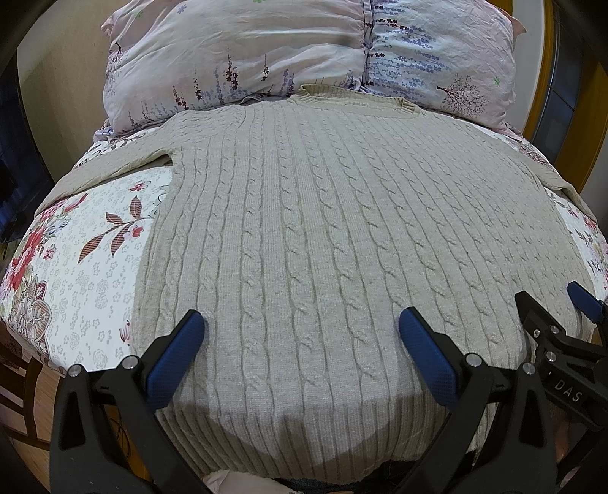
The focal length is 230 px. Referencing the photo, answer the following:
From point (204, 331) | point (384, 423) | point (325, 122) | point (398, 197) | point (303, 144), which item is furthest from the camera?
point (325, 122)

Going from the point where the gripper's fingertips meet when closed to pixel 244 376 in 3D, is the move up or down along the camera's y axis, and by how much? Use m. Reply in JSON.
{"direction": "down", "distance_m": 0.025}

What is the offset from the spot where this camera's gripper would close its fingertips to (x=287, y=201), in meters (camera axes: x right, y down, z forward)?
(-0.010, -0.069, 0.038)

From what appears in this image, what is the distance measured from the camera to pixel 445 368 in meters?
0.06

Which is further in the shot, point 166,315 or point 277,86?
point 277,86

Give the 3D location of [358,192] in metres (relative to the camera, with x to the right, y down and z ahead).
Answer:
(0.044, -0.043, 0.175)

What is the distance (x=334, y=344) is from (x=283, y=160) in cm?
16.5

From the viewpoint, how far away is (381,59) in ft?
1.06

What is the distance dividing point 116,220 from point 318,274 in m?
0.20

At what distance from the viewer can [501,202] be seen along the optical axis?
0.18 metres

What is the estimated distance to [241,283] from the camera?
0.417ft

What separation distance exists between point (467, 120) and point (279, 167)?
0.51 meters

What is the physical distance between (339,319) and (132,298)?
13.2cm

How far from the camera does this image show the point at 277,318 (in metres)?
0.11

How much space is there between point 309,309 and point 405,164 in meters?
0.18

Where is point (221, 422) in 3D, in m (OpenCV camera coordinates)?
(-0.038, 0.081, 0.082)

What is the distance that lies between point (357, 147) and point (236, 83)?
249 millimetres

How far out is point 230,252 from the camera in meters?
0.14

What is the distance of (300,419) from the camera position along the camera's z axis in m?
0.09

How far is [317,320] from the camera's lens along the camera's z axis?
11.3 centimetres

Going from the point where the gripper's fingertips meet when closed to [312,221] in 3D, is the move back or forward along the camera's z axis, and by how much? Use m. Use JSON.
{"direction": "forward", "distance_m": 0.025}

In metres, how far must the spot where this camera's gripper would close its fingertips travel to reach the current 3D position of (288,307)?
0.01

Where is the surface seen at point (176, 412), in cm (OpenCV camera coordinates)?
(-6.2, 8.1, 8.1)

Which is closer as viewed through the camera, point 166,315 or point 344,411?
point 344,411

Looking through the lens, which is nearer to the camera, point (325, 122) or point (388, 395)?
point (388, 395)

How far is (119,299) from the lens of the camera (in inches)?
4.80

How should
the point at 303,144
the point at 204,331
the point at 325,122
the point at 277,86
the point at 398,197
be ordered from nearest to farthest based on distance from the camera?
the point at 204,331, the point at 398,197, the point at 303,144, the point at 325,122, the point at 277,86
